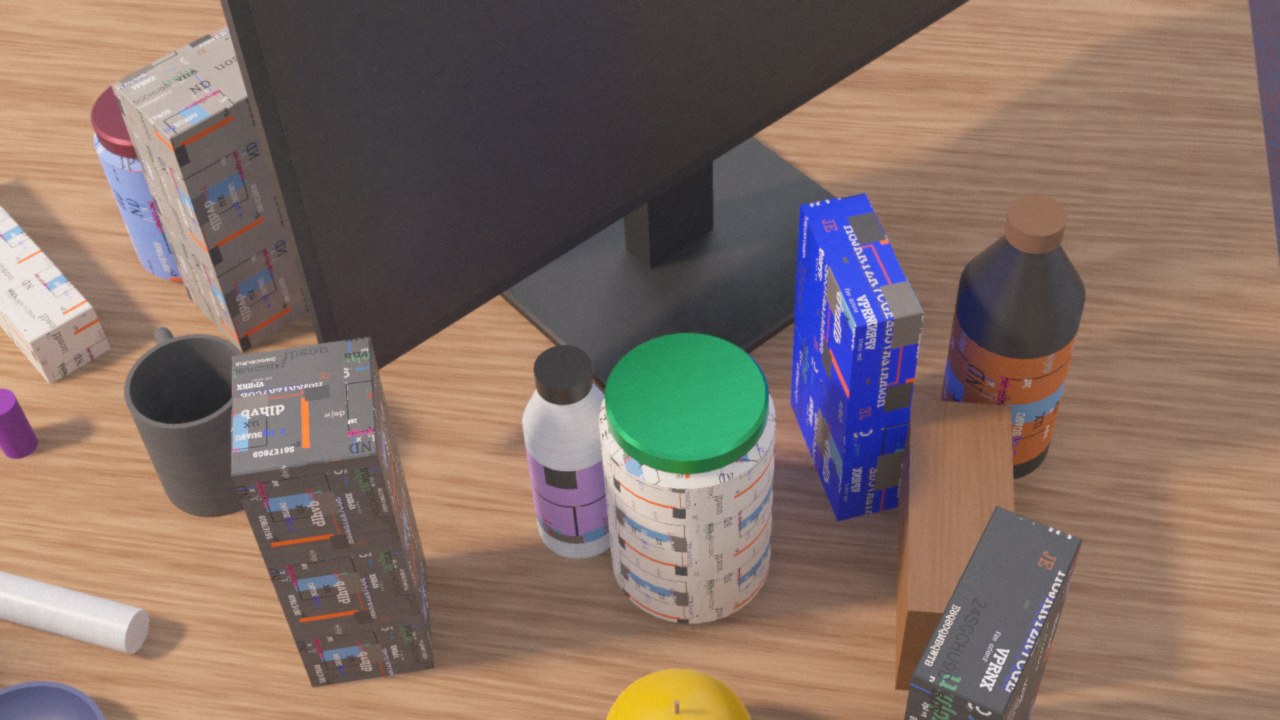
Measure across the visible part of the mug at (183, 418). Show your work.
Real span: about 10.4 cm
Opposite edges: (183, 335), (184, 511)
Apparent span = sqrt((184 - 183)^2 + (511 - 335)^2) = 176 px
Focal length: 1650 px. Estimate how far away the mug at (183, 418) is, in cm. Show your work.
Distance from the camera = focal length * real span / apparent span = 1650 * 10.4 / 176 = 97.5 cm
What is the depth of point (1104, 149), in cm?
114.2
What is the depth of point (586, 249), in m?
1.085
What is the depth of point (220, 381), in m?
0.976
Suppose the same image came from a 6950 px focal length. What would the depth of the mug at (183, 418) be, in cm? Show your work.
Distance from the camera = focal length * real span / apparent span = 6950 * 10.4 / 176 = 410.7 cm
